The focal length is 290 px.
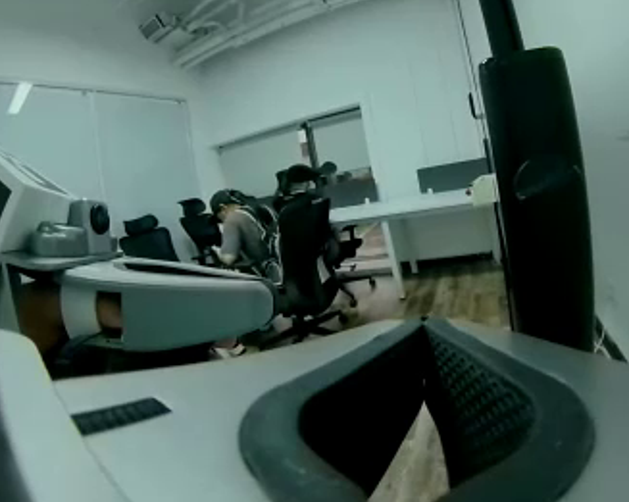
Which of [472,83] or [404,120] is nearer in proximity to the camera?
[472,83]

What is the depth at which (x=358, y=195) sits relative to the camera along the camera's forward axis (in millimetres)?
2896

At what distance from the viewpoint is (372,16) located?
89.76 inches

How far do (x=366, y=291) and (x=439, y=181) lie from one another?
1225 millimetres

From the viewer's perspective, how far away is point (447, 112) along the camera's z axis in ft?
7.249

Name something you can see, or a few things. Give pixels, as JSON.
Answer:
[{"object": "black post", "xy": [535, 200]}]

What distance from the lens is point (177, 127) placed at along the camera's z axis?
347.5 cm

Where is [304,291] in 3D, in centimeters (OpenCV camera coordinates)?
(-6.0, 24.1, 184.7)

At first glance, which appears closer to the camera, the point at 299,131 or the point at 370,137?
the point at 370,137

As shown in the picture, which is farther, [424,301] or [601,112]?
[424,301]

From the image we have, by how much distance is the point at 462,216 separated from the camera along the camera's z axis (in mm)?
2427

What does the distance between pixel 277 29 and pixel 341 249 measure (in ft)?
8.502

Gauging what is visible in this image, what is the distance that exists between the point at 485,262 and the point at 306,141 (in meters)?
2.276

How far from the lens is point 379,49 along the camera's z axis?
234.9 cm

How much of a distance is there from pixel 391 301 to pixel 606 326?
1.626 meters

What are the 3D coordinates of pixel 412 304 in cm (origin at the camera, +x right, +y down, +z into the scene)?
(73.3, 44.3, 223.0)

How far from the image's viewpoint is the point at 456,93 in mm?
2109

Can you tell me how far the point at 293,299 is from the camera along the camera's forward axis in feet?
6.023
